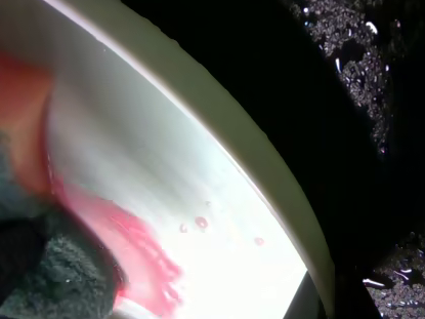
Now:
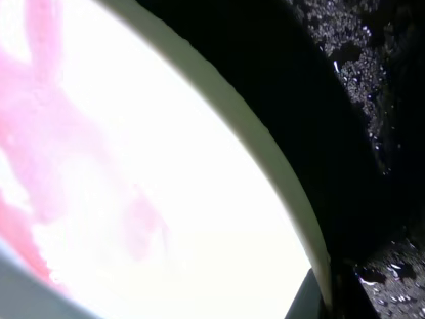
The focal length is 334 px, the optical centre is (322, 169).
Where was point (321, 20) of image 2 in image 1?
moved
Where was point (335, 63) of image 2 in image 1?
moved
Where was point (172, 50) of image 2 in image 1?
[138, 48]
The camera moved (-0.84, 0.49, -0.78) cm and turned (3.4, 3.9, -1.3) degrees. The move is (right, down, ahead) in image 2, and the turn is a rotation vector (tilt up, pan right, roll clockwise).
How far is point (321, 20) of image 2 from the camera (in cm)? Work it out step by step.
Same point in image 1: it moved, so can't triangulate
Depth by eye ≈ 6.8 cm
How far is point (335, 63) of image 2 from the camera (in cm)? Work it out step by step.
Same point in image 1: it moved, so can't triangulate
Depth by eye ≈ 7.1 cm
